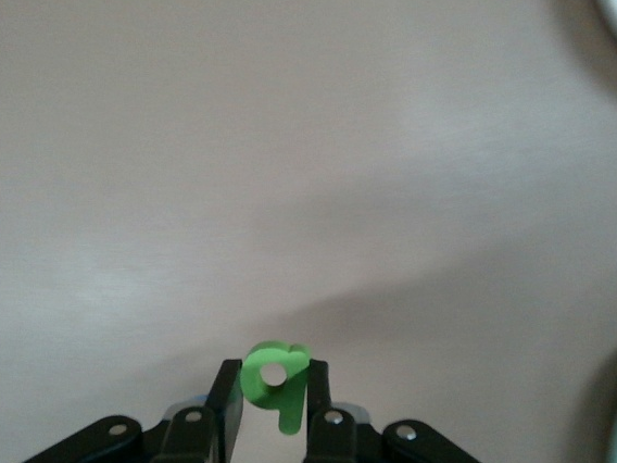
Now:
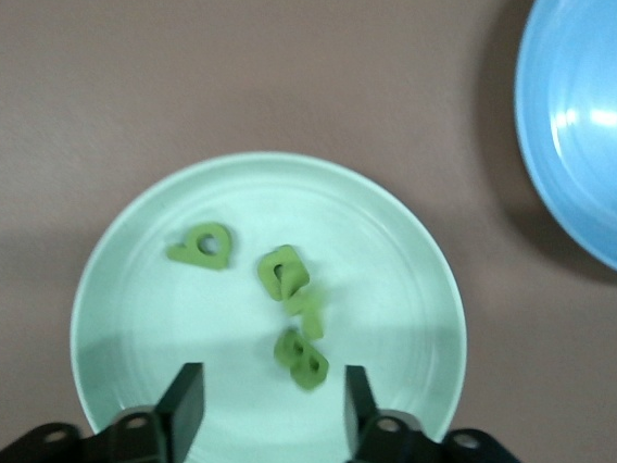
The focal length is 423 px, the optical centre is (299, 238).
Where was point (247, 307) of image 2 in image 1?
out of view
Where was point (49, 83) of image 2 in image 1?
[536, 295]
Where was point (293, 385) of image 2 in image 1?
out of view
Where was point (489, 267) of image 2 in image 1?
out of view
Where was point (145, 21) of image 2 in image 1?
[600, 217]
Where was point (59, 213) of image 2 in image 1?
[573, 406]
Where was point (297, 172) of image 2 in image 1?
out of view
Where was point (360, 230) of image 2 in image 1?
out of view
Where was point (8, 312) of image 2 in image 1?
out of view
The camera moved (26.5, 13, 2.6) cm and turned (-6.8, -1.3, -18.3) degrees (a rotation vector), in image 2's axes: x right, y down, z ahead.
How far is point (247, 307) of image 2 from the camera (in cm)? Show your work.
Match in image 1: out of view, so can't triangulate
Depth ≈ 22.8 cm
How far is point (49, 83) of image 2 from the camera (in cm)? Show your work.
Match in image 1: (536, 295)
Lens distortion: small
Without the rotation = (536, 295) rotated by (6.8, 1.3, 18.3) degrees = (522, 318)
Shift in x = 522 − 49 = 473 px
Pixels from centre = 522 − 299 = 223 px
Depth = (focal length × move right − pixels from centre × move ahead) / shift = (423 × 26.5 − 223 × 2.6) / 473 = (11209.5 − 579.8) / 473 = 10629.7 / 473 = 22.5 cm
